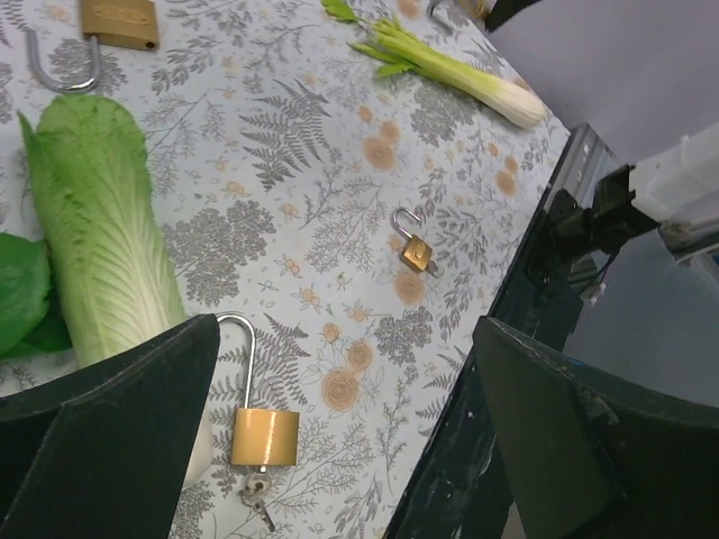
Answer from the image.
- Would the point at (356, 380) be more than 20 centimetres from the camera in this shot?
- Yes.
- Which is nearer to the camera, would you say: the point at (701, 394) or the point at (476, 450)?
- The point at (476, 450).
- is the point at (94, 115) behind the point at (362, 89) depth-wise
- No.
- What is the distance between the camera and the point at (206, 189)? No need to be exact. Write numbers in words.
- Forty-three centimetres.
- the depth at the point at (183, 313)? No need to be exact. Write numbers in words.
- Thirty-three centimetres.
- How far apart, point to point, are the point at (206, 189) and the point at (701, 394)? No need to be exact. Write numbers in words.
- Eighty-six centimetres.
